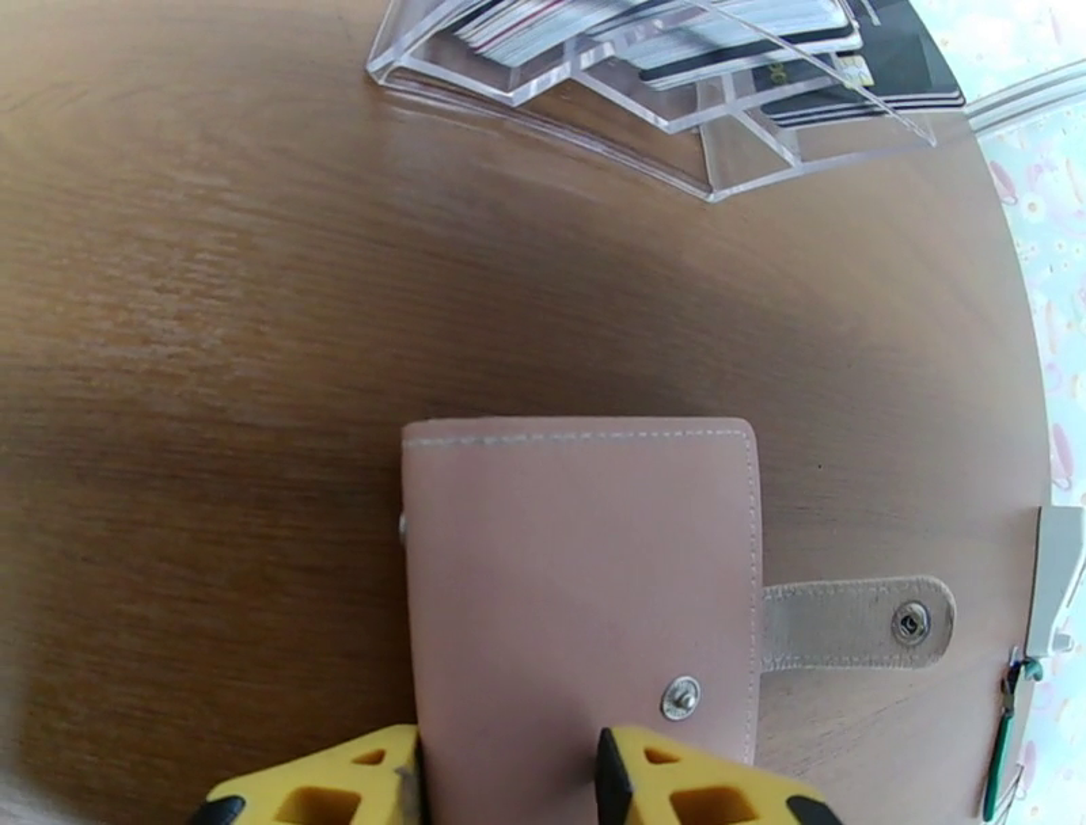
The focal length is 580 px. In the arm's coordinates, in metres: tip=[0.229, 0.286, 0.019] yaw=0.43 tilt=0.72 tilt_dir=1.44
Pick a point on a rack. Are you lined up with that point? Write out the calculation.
Rack: at (638, 144)
Where the gripper would land if lowered vertically: (547, 733)
Offset right in the image ≈ 0.035 m
Offset up in the image ≈ 0.131 m
Image right, in the arm's axes = (cos(yaw), sin(yaw)) = (cos(0.43), sin(0.43)) = (0.909, 0.417)
Image up, in the arm's axes = (-sin(yaw), cos(yaw)) = (-0.417, 0.909)
Move = offset right × image right + offset up × image up = 0.035 × (0.909, 0.417) + 0.131 × (-0.417, 0.909) = (-0.023, 0.134) m
New position = tip + move = (0.229, 0.286) + (-0.023, 0.134) = (0.206, 0.420) m
Distance to move = √((-0.023)² + 0.134²) = 0.136 m
Lined up (within 0.02 m)? 0.136 ≥ 0.02, so no
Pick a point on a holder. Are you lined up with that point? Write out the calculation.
Holder: at (584, 571)
Where the gripper would land if lowered vertically: (547, 733)
Offset right in the image ≈ 0.003 m
Offset up in the image ≈ 0.029 m
Image right, in the arm's axes = (cos(yaw), sin(yaw)) = (cos(0.43), sin(0.43)) = (0.909, 0.417)
Image up, in the arm's axes = (-sin(yaw), cos(yaw)) = (-0.417, 0.909)
Move = offset right × image right + offset up × image up = 0.003 × (0.909, 0.417) + 0.029 × (-0.417, 0.909) = (-0.009, 0.028) m
New position = tip + move = (0.229, 0.286) + (-0.009, 0.028) = (0.220, 0.314) m
Distance to move = √((-0.009)² + 0.028²) = 0.029 m
Lined up (within 0.02 m)? 0.029 ≥ 0.02, so no
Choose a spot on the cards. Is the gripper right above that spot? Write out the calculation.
Cards: at (760, 41)
Where the gripper would land if lowered vertically: (547, 733)
Offset right in the image ≈ 0.032 m
Offset up in the image ≈ 0.129 m
Image right, in the arm's axes = (cos(yaw), sin(yaw)) = (cos(0.43), sin(0.43)) = (0.909, 0.417)
Image up, in the arm's axes = (-sin(yaw), cos(yaw)) = (-0.417, 0.909)
Move = offset right × image right + offset up × image up = 0.032 × (0.909, 0.417) + 0.129 × (-0.417, 0.909) = (-0.025, 0.131) m
New position = tip + move = (0.229, 0.286) + (-0.025, 0.131) = (0.204, 0.417) m
Distance to move = √((-0.025)² + 0.131²) = 0.133 m
Lined up (within 0.02 m)? 0.133 ≥ 0.02, so no
